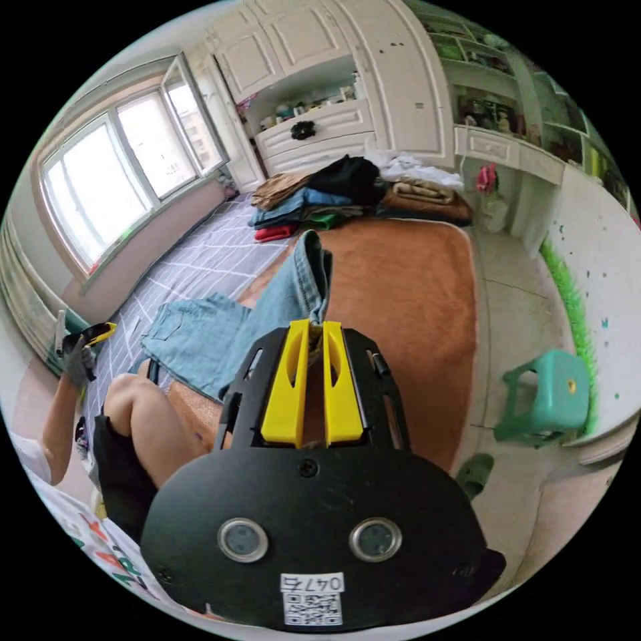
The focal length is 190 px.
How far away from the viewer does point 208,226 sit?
147.0cm

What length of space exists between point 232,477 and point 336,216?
84.6cm

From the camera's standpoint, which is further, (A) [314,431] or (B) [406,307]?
(B) [406,307]

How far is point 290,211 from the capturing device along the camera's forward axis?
0.71 m

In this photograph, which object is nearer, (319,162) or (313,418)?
(313,418)

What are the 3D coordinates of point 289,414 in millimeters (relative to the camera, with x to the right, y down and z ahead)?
(-12, 33, 65)

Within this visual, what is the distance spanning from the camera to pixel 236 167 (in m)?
1.38

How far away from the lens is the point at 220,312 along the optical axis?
56.0 cm

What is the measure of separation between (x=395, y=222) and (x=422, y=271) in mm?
316

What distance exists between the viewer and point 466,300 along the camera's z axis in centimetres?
38.0

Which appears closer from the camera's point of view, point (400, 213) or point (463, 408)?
point (463, 408)

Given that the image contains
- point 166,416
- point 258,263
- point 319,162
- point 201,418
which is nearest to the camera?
point 166,416

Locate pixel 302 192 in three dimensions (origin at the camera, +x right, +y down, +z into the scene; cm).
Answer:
(-8.4, -60.2, 72.5)

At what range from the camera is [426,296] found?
1.357ft

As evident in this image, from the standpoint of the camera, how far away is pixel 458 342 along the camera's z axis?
32.7cm

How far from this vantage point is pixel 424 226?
0.59 meters

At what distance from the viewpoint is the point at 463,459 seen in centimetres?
20.8

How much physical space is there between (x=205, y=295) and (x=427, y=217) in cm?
94.7

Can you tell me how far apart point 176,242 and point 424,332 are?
2.19 m

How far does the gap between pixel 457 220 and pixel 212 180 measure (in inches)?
93.33

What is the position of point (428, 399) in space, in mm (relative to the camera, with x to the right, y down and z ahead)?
(191, 131, 285)

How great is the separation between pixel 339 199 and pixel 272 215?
30.6 centimetres

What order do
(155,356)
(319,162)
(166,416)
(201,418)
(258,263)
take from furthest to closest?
(319,162) > (258,263) > (155,356) > (201,418) > (166,416)
